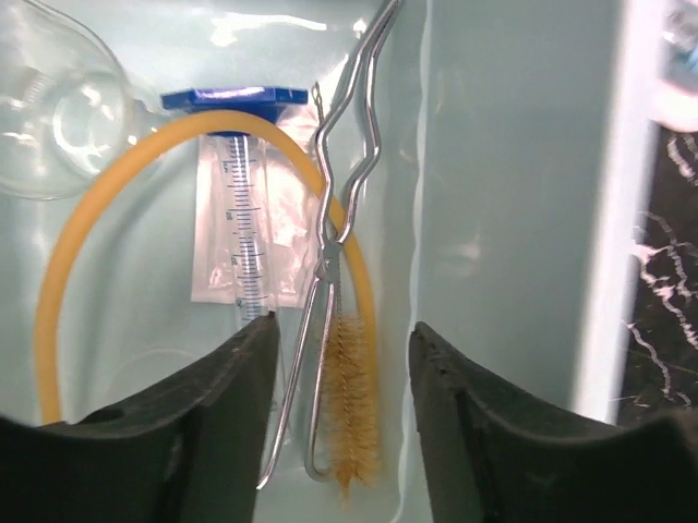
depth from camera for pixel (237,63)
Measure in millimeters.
Looks like 210 mm.

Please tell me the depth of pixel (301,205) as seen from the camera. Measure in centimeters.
The depth is 22.4 cm.

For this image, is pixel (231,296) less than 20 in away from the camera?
yes

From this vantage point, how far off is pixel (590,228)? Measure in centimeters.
It's roughly 10.3 cm from the lens.

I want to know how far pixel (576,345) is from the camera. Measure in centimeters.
Looks like 10.8 cm.

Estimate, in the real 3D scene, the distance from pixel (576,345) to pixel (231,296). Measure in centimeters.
Approximately 16.2 cm.

